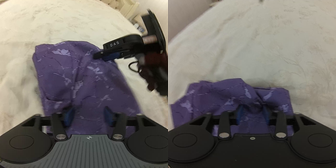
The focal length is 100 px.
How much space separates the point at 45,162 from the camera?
3.6cm

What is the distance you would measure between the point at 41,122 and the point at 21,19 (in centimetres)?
44.6

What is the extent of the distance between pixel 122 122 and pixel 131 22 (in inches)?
82.06

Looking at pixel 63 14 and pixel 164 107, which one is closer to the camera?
pixel 164 107

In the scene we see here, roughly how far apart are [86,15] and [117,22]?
41.7cm

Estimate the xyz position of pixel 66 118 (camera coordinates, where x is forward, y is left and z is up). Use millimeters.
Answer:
(89, 17, -33)

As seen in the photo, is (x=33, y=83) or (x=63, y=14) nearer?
(x=33, y=83)

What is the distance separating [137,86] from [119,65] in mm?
106

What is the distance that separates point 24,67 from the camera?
19.2cm

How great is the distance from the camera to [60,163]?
0.04m

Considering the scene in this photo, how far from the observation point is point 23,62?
197 mm

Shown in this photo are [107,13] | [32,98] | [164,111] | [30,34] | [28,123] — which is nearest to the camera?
[28,123]

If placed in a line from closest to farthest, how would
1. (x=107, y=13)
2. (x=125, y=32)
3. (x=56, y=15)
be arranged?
(x=56, y=15)
(x=125, y=32)
(x=107, y=13)

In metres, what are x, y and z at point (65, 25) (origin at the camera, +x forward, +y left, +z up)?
(0.374, 0.087, 0.263)

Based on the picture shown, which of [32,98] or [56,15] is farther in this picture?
[56,15]

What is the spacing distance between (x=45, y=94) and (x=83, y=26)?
42.4cm

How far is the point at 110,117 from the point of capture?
9.3 cm

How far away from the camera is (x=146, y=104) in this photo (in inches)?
11.17

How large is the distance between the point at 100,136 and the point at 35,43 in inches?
11.29

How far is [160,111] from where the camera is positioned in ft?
0.99

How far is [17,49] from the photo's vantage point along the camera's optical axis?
0.20m

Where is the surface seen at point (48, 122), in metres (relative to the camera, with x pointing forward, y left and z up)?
(0.087, 0.036, -0.038)

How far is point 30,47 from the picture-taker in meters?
0.23
